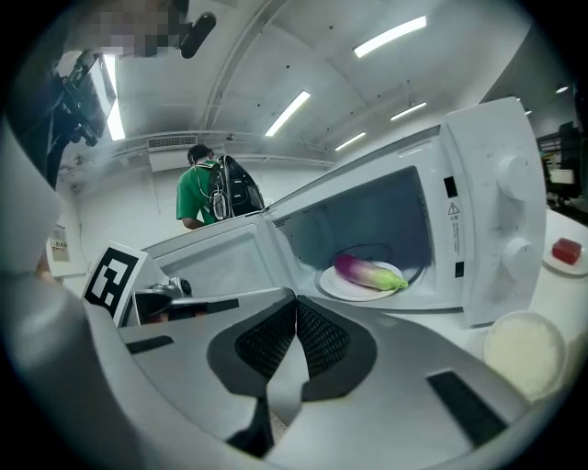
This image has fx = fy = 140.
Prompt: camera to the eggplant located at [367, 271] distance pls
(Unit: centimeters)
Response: 18.5 cm from the camera.

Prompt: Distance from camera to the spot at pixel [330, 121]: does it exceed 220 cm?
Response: yes

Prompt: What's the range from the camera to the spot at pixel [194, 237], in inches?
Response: The depth is 8.2 in.

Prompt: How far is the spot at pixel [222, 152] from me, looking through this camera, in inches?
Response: The spot at pixel [222, 152] sits about 103.7 in away.

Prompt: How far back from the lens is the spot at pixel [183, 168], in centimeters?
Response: That's 241.9 cm.

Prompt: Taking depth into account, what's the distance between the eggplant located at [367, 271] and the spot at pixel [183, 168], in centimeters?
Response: roughly 372.7 cm

